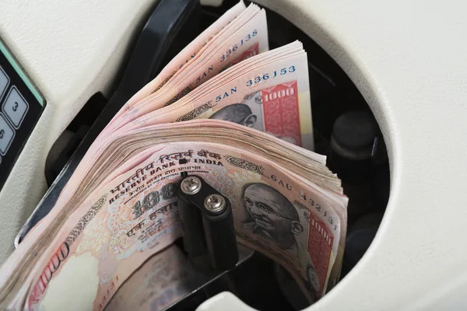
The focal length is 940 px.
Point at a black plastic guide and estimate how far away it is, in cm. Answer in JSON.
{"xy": [207, 223], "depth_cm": 37.1}
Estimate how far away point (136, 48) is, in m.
0.381
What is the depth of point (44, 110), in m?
0.353
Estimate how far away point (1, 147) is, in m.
0.338
